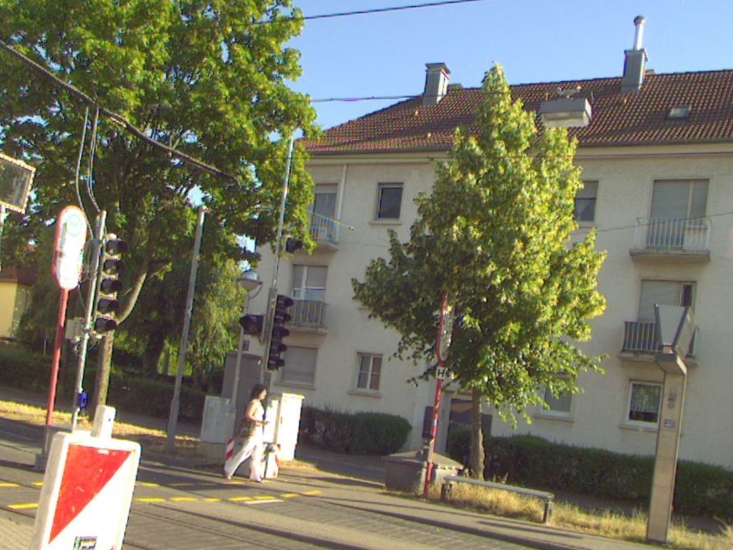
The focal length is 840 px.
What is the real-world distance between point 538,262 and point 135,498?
7960 mm

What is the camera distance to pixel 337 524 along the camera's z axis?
11095mm

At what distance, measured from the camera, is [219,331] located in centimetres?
4255

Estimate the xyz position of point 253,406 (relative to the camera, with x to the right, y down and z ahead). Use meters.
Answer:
(-1.97, 2.20, 14.41)

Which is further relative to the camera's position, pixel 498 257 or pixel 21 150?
pixel 21 150

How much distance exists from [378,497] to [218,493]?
325cm

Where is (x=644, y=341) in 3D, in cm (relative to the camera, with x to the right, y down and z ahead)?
(790, 189, 2492)

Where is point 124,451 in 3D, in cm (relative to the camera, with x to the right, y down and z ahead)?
(-472, 328, 1579)

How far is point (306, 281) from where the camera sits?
30931 mm

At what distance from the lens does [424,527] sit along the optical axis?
39.9ft

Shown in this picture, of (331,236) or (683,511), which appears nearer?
(683,511)

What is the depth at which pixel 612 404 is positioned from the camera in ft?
83.9

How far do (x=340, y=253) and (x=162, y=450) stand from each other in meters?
15.1

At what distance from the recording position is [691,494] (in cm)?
2032

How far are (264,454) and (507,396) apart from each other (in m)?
5.04

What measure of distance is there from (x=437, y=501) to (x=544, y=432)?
40.6ft

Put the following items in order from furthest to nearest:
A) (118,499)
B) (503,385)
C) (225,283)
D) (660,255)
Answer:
(225,283) > (660,255) > (503,385) > (118,499)

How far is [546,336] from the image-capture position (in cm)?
1490

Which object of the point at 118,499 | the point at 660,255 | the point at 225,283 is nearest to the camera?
the point at 118,499

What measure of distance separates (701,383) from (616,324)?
287 cm

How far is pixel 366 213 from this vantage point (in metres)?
30.2

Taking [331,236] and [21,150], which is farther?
[331,236]

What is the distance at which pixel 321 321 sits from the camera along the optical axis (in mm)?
29685
